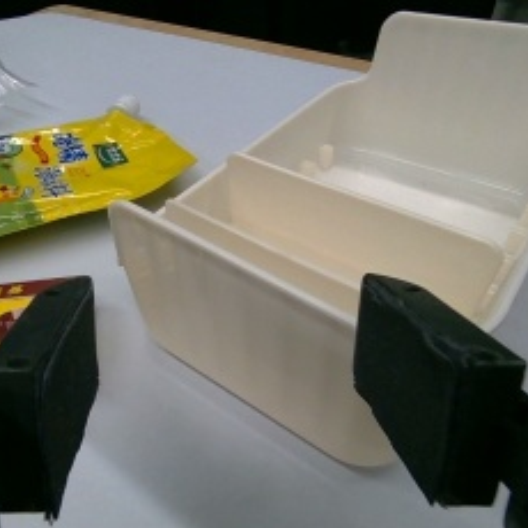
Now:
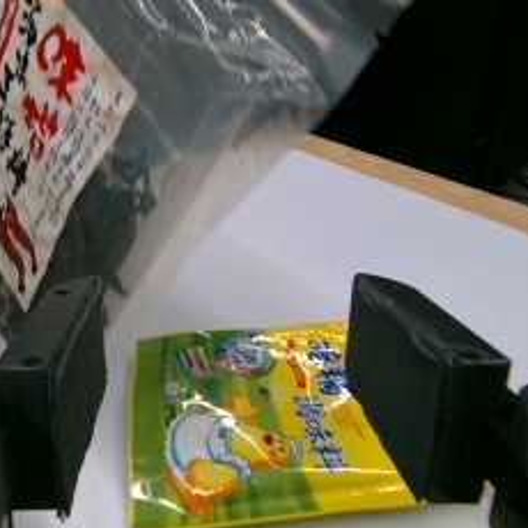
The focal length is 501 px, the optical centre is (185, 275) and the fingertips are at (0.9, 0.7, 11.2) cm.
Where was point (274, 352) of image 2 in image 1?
[21, 143]
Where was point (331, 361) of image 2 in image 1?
[72, 143]
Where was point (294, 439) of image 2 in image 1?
[29, 187]
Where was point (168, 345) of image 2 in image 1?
out of view
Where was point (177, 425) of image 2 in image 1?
out of view
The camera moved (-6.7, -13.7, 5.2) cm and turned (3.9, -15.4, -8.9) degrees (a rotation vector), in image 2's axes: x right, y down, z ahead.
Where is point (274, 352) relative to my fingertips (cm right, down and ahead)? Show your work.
Match in image 1: (21, 143)
Lens distortion: small
Without the rotation = (21, 143) rotated by (-3.9, 15.4, 8.9) degrees = (180, 172)
Disparity in y = 172 - 352 = -180 px
Pixels from centre = 172 - 275 = -103 px
Depth = (focal length * move down - pixels from centre * move ahead) / disparity = (501 * (-13.7) - (-103) * 5.2) / (-180) = (-6863.7 - (-535.6)) / (-180) = -6328.1 / (-180) = 35.2 cm
Right of the camera = (x - centre x) * depth / focal length = (274 - 185) * 35.2 / 501 = 6.3 cm
Down from the camera = (y - centre y) * depth / focal length = (352 - 275) * 35.2 / 501 = 5.4 cm
Offset = (right, down, depth) - fingertips = (6.3, 5.4, 35.2) - (0.9, 0.7, 11.2) = (5.4, 4.7, 24.0) cm
Between the fingers? no
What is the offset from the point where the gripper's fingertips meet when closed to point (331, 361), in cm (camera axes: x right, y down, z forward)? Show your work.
Match in image 1: (72, 143)
Lens distortion: small
Without the rotation = (72, 143) rotated by (-3.9, 15.4, 8.9) degrees = (227, 176)
Disparity in y = 176 - 361 = -185 px
Pixels from centre = 176 - 275 = -99 px
Depth = (focal length * move down - pixels from centre * move ahead) / disparity = (501 * (-13.7) - (-99) * 5.2) / (-185) = (-6863.7 - (-514.8)) / (-185) = -6348.9 / (-185) = 34.3 cm
Right of the camera = (x - centre x) * depth / focal length = (331 - 185) * 34.3 / 501 = 10.0 cm
Down from the camera = (y - centre y) * depth / focal length = (361 - 275) * 34.3 / 501 = 5.9 cm
Offset = (right, down, depth) - fingertips = (10.0, 5.9, 34.3) - (0.9, 0.7, 11.2) = (9.1, 5.2, 23.1) cm
Between the fingers? no
